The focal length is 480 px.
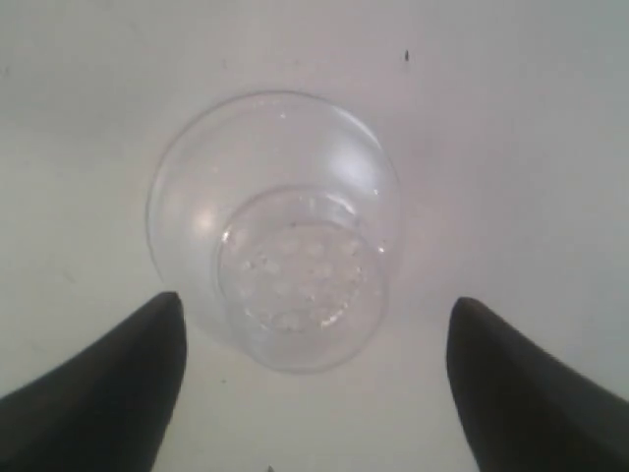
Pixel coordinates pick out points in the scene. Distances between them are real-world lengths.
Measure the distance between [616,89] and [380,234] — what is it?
108 mm

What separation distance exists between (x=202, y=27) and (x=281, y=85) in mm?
31

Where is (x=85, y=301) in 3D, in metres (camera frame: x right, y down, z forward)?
(-0.081, 0.031, 0.173)

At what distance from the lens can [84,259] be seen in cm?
16.9

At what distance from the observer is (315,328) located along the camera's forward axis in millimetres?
191

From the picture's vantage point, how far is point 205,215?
6.82 inches

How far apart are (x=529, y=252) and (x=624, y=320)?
2.40 inches

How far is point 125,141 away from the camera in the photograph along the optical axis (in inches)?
6.41

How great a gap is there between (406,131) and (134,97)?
0.10 meters

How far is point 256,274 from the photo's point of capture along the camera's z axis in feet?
0.60

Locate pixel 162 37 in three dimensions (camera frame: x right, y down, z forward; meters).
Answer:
(-0.049, -0.057, 0.158)

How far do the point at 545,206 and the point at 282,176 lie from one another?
0.354ft

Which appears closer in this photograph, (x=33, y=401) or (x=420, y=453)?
(x=33, y=401)

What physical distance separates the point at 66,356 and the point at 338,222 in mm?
110

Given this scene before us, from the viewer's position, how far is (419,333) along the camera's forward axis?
0.656ft

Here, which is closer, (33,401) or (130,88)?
(33,401)

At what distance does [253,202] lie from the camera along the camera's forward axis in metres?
0.17

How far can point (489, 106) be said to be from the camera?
0.600 feet

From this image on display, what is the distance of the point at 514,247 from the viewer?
0.20 meters

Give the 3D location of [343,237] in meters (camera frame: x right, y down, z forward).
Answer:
(0.012, 0.009, 0.184)
